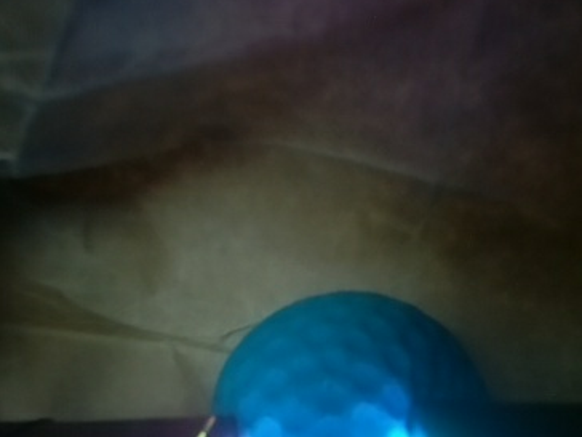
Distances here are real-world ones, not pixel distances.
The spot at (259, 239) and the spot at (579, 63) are 0.05 m apart.
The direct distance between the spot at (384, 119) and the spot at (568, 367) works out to 0.04 m.
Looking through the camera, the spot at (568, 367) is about 0.07 m away.
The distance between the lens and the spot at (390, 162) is 0.08 m.
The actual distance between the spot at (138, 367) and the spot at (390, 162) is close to 0.05 m.
